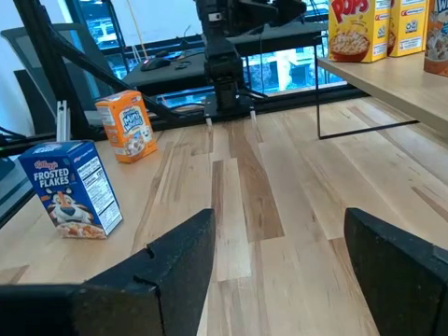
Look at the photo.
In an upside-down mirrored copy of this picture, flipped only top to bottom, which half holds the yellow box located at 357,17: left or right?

right

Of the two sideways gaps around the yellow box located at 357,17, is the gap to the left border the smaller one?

no

